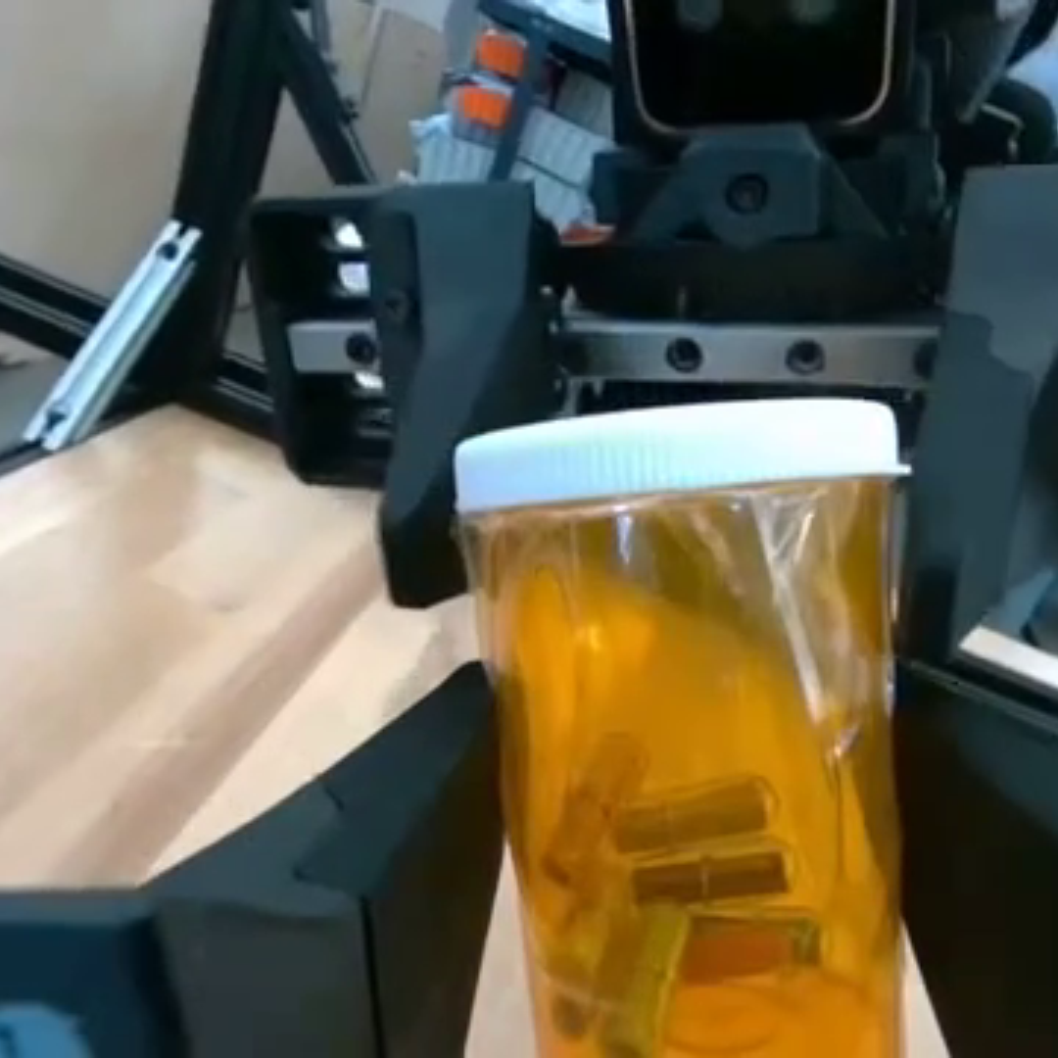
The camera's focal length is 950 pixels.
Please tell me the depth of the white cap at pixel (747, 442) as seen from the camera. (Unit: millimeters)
approximately 86 millimetres
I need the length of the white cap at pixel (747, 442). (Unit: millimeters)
approximately 43 millimetres
